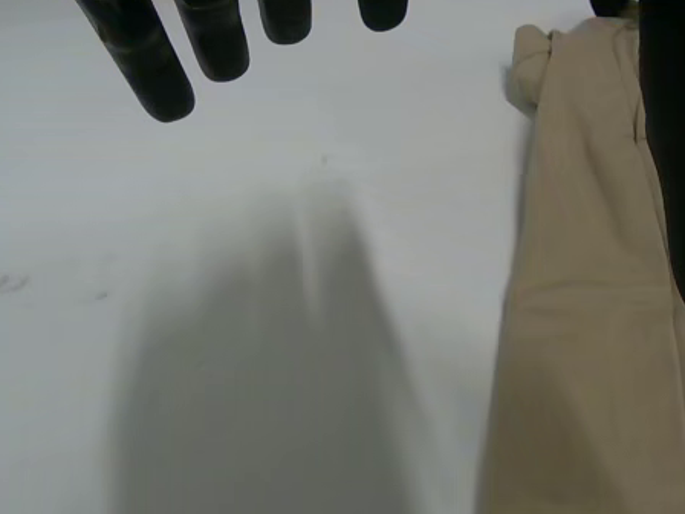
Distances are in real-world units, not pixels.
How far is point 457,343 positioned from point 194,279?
0.11 metres

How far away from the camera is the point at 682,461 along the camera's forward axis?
156 mm

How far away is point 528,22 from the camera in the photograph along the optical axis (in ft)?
1.42

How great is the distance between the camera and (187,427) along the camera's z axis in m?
0.19

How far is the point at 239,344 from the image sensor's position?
21.1 cm

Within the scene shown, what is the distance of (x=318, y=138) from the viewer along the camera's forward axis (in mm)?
324

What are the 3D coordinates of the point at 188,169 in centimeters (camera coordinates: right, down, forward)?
(-7.8, -4.5, 31.5)

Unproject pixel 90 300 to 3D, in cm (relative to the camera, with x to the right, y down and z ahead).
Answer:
(-9.7, 1.7, 24.2)

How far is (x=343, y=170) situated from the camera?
0.29 meters

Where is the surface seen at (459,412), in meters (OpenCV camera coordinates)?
(0.035, 0.047, 0.178)

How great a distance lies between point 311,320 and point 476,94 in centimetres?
19.5

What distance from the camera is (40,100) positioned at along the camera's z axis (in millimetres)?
423

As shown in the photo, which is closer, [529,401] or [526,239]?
[529,401]

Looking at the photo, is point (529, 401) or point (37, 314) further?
point (37, 314)

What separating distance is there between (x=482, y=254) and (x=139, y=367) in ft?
0.43

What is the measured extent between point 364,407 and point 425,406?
19 mm

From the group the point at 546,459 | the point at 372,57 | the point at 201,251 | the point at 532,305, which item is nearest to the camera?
the point at 546,459

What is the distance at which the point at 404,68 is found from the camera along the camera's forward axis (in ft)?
1.27

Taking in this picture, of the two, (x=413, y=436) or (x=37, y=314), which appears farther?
(x=37, y=314)

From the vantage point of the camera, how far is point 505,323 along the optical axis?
20.1 centimetres

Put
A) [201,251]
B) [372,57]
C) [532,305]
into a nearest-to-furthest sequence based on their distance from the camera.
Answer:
1. [532,305]
2. [201,251]
3. [372,57]

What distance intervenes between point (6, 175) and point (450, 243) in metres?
0.25
